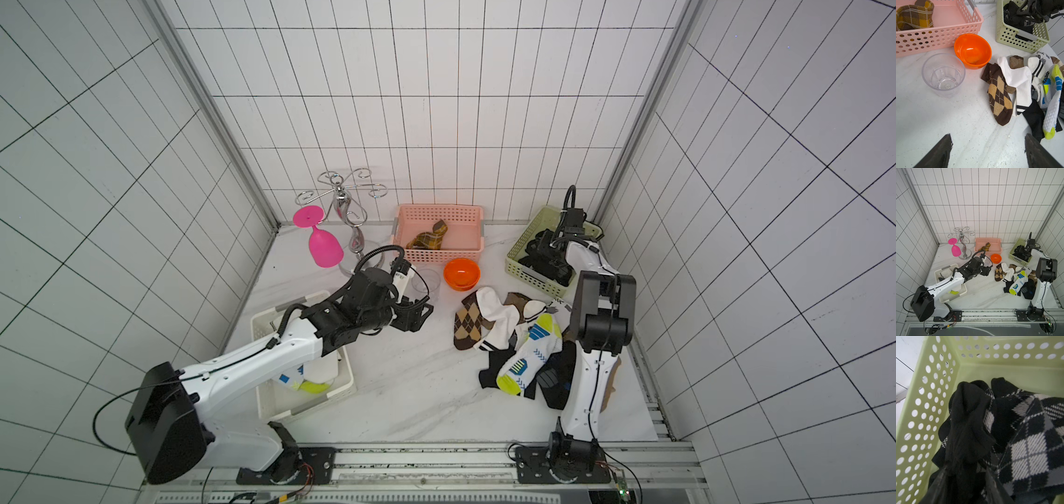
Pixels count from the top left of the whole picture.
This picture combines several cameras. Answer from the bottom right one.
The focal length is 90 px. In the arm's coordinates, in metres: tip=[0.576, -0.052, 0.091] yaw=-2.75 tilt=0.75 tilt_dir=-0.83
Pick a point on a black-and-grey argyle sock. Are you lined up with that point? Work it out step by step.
Black-and-grey argyle sock: at (1032, 445)
Going straight down, the gripper lands at: (969, 471)
Gap right in the image ≈ 0.062 m
Gap up in the image ≈ 0.026 m
Image right, in the arm's axes = (cos(yaw), sin(yaw)) = (cos(-2.75), sin(-2.75)) = (-0.924, -0.382)
Image up, in the arm's axes = (-sin(yaw), cos(yaw)) = (0.382, -0.924)
Move = gap right * image right + gap up * image up = 0.062 * (-0.924, -0.382) + 0.026 * (0.382, -0.924) = (-0.047, -0.048) m
New position = tip + move = (0.576, -0.052) + (-0.047, -0.048) = (0.529, -0.100) m
Distance to move = sqrt((-0.047)^2 + (-0.048)^2) = 0.067 m
Lined up (within 0.02 m)? 0.067 >= 0.02, so no
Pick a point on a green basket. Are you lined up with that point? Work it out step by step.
Green basket: at (923, 408)
Going straight down, the gripper lands at: (969, 471)
Gap right in the image ≈ -0.067 m
Gap up in the image ≈ 0.072 m
Image right, in the arm's axes = (cos(yaw), sin(yaw)) = (cos(-2.75), sin(-2.75)) = (-0.924, -0.382)
Image up, in the arm's axes = (-sin(yaw), cos(yaw)) = (0.382, -0.924)
Move = gap right * image right + gap up * image up = -0.067 * (-0.924, -0.382) + 0.072 * (0.382, -0.924) = (0.089, -0.041) m
New position = tip + move = (0.576, -0.052) + (0.089, -0.041) = (0.665, -0.093) m
Distance to move = sqrt(0.089^2 + (-0.041)^2) = 0.098 m
Lined up (within 0.02 m)? 0.098 >= 0.02, so no
